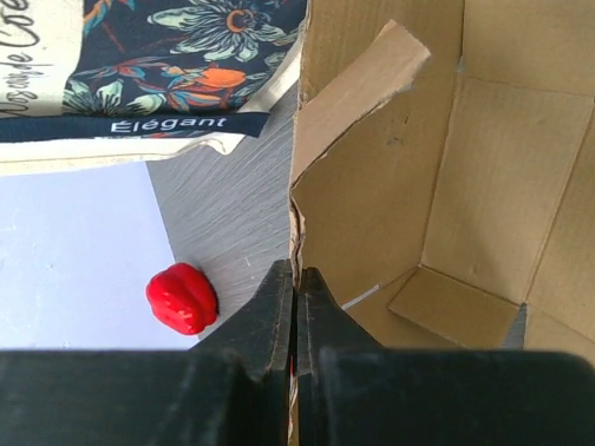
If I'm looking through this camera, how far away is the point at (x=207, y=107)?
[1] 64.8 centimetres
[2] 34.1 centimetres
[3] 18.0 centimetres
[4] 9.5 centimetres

2

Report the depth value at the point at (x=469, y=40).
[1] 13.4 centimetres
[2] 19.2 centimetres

2

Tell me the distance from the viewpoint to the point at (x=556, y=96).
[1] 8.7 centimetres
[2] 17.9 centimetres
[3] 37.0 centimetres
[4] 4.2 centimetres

2

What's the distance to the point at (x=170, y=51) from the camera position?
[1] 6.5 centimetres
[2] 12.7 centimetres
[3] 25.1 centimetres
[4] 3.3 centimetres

3

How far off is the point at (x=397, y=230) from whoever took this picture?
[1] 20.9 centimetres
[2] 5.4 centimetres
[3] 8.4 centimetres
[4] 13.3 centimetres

1

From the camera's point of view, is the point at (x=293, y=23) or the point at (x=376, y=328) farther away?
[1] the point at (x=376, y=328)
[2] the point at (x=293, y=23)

2

